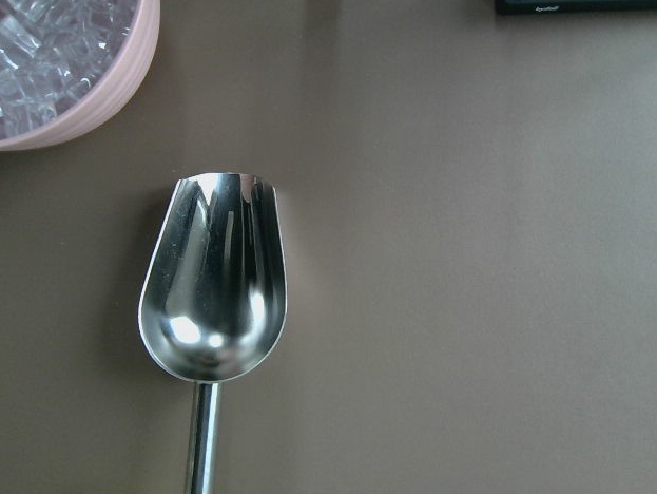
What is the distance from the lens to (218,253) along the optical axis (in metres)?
0.341

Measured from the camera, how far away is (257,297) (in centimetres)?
33.8

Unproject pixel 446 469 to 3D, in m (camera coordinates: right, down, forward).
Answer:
(0.085, 0.159, 0.349)

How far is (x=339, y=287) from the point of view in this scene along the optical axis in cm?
35.6

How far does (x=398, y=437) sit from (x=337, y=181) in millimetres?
191

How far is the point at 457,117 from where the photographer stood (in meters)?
0.355

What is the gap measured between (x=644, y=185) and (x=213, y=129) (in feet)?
1.037

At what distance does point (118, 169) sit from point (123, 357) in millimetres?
140

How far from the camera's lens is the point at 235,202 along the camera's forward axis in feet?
1.144

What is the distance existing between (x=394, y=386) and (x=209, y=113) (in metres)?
0.243

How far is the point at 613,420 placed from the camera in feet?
1.132

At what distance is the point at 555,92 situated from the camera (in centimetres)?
35.3

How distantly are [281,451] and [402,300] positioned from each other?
14.1cm

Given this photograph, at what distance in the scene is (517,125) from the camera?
1.159ft

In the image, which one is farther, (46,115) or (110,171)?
(110,171)

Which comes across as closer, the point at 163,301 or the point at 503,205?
the point at 163,301

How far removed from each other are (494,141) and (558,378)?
0.176m

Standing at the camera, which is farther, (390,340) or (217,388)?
(390,340)

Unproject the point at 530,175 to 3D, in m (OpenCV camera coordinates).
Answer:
(0.147, -0.052, 0.352)

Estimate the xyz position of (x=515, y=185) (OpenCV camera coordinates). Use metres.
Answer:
(0.135, -0.045, 0.352)

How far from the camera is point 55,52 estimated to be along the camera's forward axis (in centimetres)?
31.6
